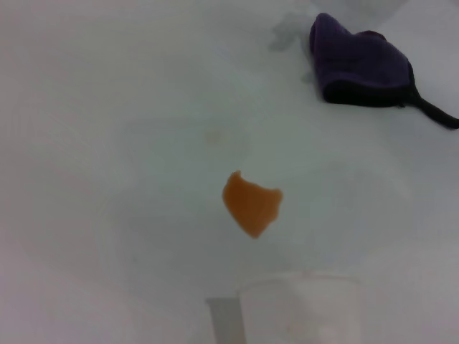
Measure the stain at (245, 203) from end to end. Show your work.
Actual size ≈ 4.4 cm
Edge pixels: (223, 193), (275, 218)
Apparent size = √((275 - 223)² + (218 - 193)²) = 58 px
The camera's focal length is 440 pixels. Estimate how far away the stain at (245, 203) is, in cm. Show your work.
Distance from the camera = focal length · actual size / apparent size = 440 · 4.4 / 58 = 33.4 cm
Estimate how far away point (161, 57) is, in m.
0.402
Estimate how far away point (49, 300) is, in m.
0.262
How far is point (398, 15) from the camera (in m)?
0.523
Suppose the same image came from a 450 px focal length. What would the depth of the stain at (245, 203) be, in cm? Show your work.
Distance from the camera = focal length · actual size / apparent size = 450 · 4.4 / 58 = 34.1 cm
